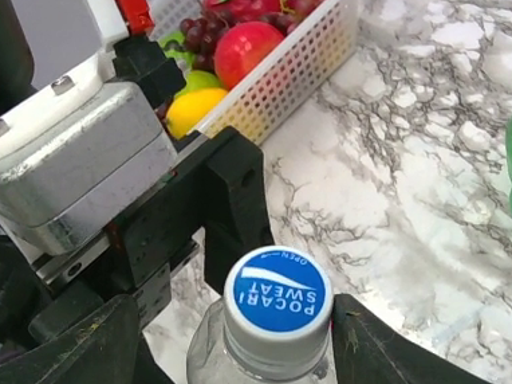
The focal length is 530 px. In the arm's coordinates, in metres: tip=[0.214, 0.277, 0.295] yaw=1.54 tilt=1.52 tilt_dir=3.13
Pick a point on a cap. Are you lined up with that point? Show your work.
Cap: at (276, 293)
Spot straight below the gripper: (232, 307)
Offset right in the image ≈ 0.015 m
Offset up in the image ≈ -0.003 m
Image right, in the arm's axes = (cos(yaw), sin(yaw)) = (cos(1.54), sin(1.54)) = (0.031, 1.000)
Image up, in the arm's axes = (-sin(yaw), cos(yaw)) = (-1.000, 0.031)
Move = offset right * image right + offset up * image up = 0.015 * (0.031, 1.000) + (-0.003) * (-1.000, 0.031) = (0.003, 0.015) m
Goal = tip + move = (0.214, 0.277) + (0.003, 0.015) = (0.217, 0.292) m
Distance to move = sqrt(0.003^2 + 0.015^2) = 0.015 m
Lined up (within 0.02 m)? 0.015 < 0.02, so yes
